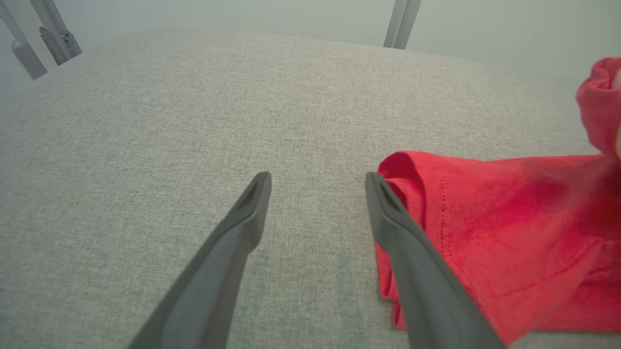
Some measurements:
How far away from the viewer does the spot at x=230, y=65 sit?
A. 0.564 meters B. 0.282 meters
B
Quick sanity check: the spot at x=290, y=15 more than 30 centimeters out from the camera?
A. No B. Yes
B
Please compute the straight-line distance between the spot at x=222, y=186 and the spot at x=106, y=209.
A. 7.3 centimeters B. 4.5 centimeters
A
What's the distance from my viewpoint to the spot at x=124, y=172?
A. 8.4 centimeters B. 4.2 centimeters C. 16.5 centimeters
C
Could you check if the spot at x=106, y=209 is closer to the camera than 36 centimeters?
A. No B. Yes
B
